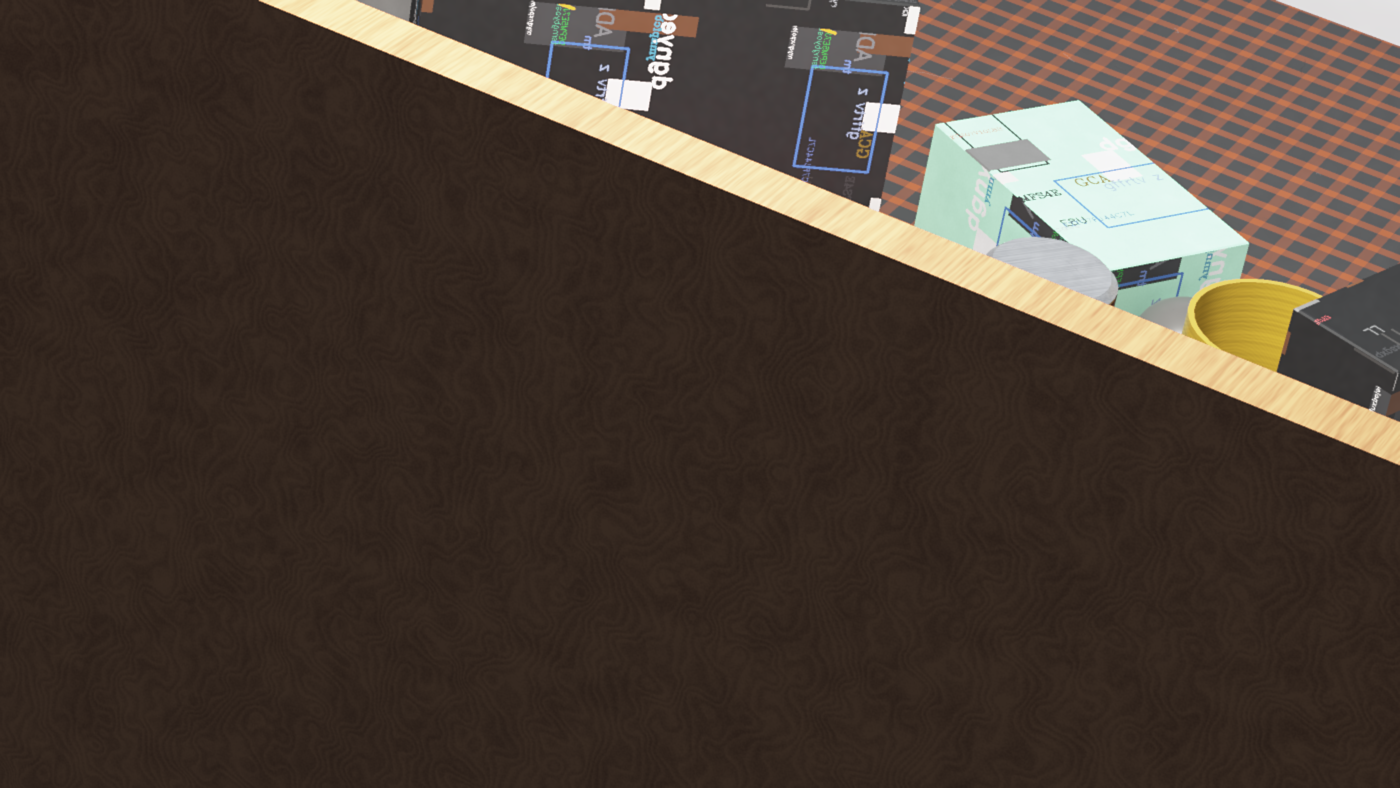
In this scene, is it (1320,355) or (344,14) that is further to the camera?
(1320,355)

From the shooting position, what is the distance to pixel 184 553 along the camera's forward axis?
129.4 centimetres

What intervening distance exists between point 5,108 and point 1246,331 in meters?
0.924

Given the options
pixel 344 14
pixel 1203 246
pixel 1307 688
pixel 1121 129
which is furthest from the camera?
pixel 1121 129

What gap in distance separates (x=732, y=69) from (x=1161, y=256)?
401 millimetres

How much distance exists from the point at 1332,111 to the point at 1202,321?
0.422 metres

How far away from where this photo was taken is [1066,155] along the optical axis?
2162 mm

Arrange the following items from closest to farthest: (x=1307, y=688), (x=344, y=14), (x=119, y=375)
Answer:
(x=1307, y=688)
(x=344, y=14)
(x=119, y=375)

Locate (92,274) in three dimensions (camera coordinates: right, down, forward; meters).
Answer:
(-0.188, -0.037, 1.263)

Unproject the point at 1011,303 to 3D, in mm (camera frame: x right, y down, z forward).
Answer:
(84, -24, 1105)

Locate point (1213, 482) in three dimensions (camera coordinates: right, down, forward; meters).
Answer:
(0.138, 0.024, 1.096)

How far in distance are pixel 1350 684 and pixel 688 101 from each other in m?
0.719

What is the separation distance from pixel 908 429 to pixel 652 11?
0.633 m

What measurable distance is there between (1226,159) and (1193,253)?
0.804 ft

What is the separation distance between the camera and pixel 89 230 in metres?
1.255

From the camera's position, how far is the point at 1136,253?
2.085 meters

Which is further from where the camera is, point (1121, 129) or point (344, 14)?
point (1121, 129)

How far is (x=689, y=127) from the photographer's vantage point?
1.774 meters

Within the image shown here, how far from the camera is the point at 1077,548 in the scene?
112.6 centimetres

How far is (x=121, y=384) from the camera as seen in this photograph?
1276mm

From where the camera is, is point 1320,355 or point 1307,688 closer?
point 1307,688

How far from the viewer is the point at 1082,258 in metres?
1.960

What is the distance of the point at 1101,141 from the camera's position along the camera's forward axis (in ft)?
7.155
